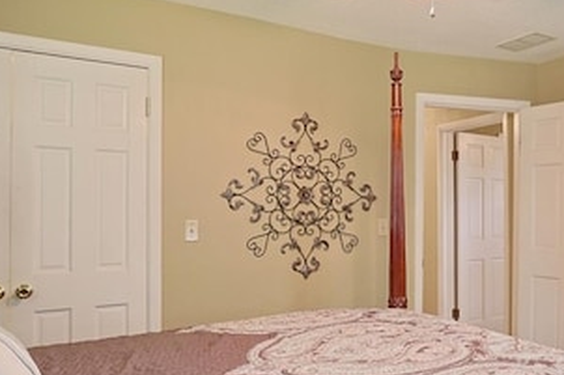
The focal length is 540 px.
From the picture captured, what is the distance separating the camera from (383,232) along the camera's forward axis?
3.57 m

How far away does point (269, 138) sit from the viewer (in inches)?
132

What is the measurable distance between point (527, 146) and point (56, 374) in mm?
3177

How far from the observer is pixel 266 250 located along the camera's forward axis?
332cm

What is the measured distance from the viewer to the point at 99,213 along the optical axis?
304 cm

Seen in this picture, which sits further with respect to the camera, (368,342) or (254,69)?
(254,69)

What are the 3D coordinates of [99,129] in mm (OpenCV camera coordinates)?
(-873, -285, 3049)

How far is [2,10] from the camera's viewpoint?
291 cm

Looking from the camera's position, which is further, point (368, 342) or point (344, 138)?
point (344, 138)

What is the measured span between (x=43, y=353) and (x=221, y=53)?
1.89 metres

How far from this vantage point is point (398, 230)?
2.82 m

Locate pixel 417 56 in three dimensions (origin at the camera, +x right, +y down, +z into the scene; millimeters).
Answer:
(955, -910, 3702)

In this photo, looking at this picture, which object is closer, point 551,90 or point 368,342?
point 368,342

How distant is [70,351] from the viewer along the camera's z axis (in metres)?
2.00

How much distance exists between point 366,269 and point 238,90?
1.37 m

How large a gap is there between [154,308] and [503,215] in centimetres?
347

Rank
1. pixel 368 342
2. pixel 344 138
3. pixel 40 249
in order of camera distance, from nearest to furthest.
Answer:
pixel 368 342 < pixel 40 249 < pixel 344 138

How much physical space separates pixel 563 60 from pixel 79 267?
335 cm

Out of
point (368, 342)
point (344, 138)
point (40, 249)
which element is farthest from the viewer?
point (344, 138)

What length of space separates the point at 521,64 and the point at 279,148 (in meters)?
1.99

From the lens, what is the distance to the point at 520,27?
311cm

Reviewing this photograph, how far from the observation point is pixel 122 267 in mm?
3057

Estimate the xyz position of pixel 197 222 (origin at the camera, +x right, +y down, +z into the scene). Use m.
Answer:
(-0.44, 0.20, 3.20)
